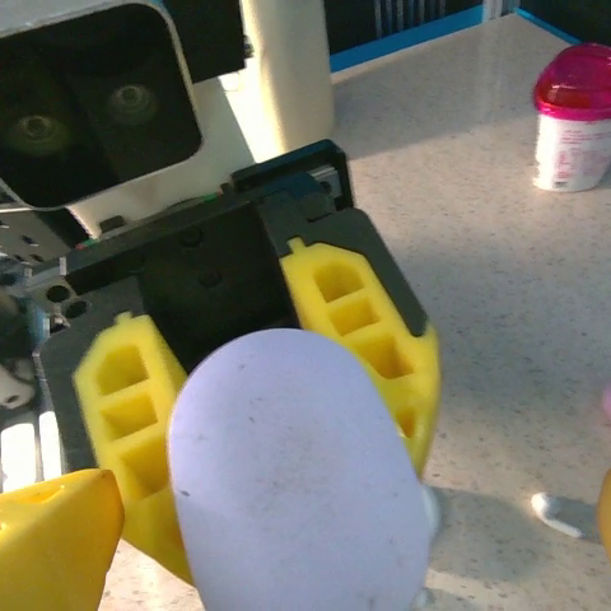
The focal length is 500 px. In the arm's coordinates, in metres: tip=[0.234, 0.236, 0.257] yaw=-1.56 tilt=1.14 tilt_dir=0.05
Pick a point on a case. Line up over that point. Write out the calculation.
Case: pixel (299, 477)
Where the gripper would land: (359, 495)
Gap right in the picture ≈ -0.009 m
Gap up in the picture ≈ -0.001 m
Picture right, in the arm's axes = (cos(yaw), sin(yaw)) = (cos(-1.56), sin(-1.56)) = (0.011, -1.000)
Picture up, in the arm's axes = (-sin(yaw), cos(yaw)) = (1.000, 0.011)
Move = gap right × picture right + gap up × picture up = -0.009 × (0.011, -1.000) + (-0.001) × (1.000, 0.011) = (-0.001, 0.009) m
Target = tip + move = (0.234, 0.236) + (-0.001, 0.009) = (0.233, 0.245) m
Length of the move = √((-0.001)² + 0.009²) = 0.009 m
Lined up before moving (within 0.02 m)? 0.009 < 0.02, so yes
